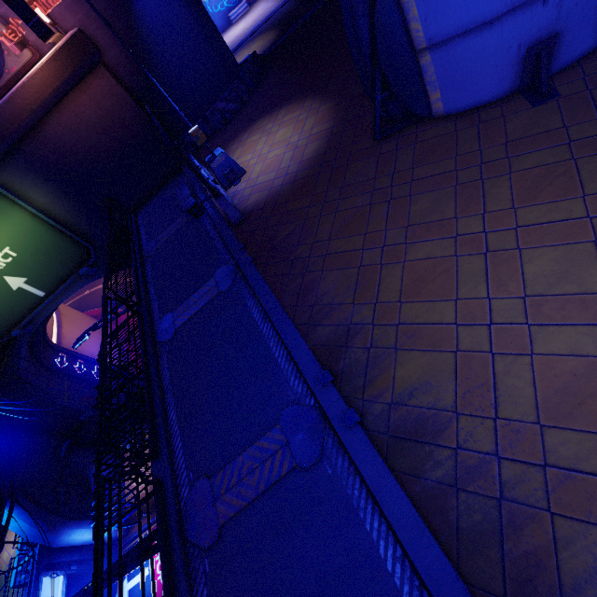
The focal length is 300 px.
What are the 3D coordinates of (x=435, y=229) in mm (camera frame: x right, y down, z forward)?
(2613, -1311, 5707)

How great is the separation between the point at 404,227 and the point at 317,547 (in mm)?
5624

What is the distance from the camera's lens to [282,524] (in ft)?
14.8

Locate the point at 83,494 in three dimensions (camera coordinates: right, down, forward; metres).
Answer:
(-14.92, 13.63, 20.72)

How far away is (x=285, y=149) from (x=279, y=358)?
25.6ft

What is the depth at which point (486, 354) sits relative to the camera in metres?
4.22

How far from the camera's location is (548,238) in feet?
15.1

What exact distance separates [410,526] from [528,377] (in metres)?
2.39

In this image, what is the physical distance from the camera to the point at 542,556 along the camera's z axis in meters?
3.05

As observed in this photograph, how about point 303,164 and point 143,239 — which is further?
point 143,239

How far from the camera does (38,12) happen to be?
11.5 metres

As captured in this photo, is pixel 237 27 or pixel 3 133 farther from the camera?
pixel 237 27

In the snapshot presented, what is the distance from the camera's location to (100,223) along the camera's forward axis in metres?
15.3

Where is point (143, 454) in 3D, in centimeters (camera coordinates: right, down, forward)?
(-308, 310, 592)

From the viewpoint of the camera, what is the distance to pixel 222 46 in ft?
52.4

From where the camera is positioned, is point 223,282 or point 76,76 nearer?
point 223,282

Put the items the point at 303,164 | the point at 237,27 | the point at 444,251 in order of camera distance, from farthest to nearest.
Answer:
the point at 237,27 > the point at 303,164 > the point at 444,251

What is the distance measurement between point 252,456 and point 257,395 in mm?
1093

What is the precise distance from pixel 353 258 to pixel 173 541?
6.12 meters

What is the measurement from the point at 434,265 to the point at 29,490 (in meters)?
26.3

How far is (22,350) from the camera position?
1734 cm

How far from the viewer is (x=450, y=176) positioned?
20.3 ft

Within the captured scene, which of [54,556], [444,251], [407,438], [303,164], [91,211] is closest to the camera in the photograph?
[407,438]
